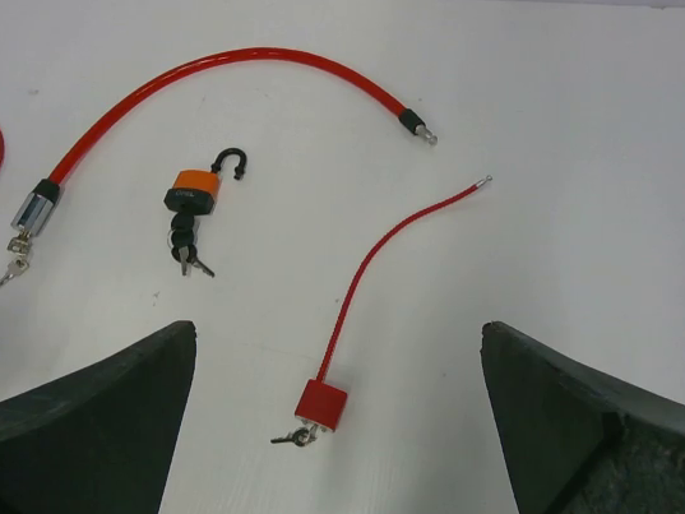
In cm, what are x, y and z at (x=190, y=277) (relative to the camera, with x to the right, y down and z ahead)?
(-14.4, 1.9, 47.2)

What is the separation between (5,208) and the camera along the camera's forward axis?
54.5 centimetres

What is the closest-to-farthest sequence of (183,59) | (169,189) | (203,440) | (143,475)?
1. (143,475)
2. (203,440)
3. (169,189)
4. (183,59)

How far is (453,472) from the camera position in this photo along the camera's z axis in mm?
364

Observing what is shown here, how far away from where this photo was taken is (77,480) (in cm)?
8.2

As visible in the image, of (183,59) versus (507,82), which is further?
(183,59)

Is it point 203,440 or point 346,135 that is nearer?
point 203,440

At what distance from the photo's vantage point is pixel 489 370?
14.2 centimetres

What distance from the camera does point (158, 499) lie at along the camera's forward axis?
12.0cm

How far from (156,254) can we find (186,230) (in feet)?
0.14

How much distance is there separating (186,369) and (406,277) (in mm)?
316

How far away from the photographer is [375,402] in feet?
1.29

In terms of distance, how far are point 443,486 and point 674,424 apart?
0.32 m

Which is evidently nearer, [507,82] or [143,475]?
[143,475]

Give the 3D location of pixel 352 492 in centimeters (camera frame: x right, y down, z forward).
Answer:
(0.8, 17.6, 36.7)

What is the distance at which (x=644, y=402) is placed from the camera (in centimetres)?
8.5

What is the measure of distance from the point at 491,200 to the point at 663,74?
0.23 m

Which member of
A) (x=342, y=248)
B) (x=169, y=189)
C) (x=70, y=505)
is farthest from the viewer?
(x=169, y=189)

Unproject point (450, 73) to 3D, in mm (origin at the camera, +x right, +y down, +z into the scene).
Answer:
(117, -198, 544)

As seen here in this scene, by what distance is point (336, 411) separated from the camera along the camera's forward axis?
14.93 inches

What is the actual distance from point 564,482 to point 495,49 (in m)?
0.55

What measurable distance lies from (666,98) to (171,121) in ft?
1.70

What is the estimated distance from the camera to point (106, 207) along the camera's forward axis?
0.53 metres
